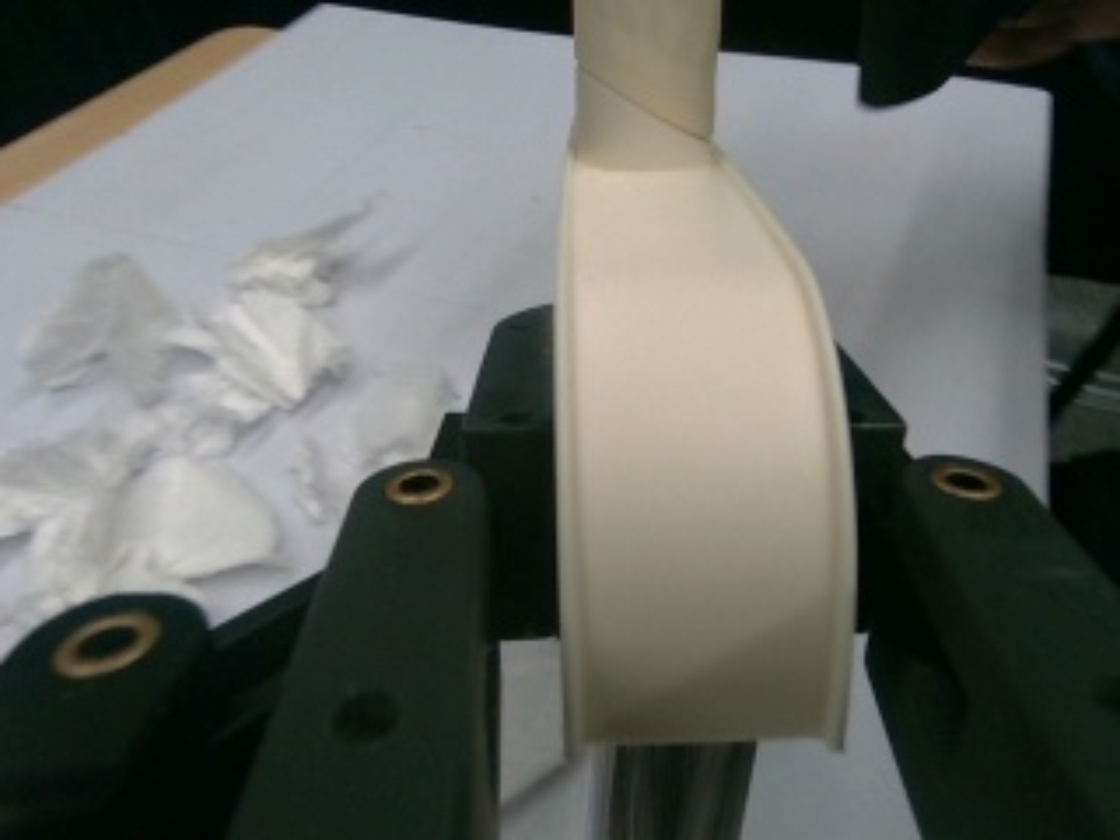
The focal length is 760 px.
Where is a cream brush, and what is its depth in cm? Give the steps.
Location: (705, 474)
Opposite edges: (554, 377), (838, 372)
Size in the image = √((838 - 554)² + (377 - 372)²) = 284 px
True size ≈ 2.8 cm
Depth = focal length · true size / size in the image = 760 · 2.8 / 284 = 7.5 cm
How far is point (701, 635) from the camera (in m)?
0.072
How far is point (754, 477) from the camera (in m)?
0.072
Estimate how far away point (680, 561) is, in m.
0.071
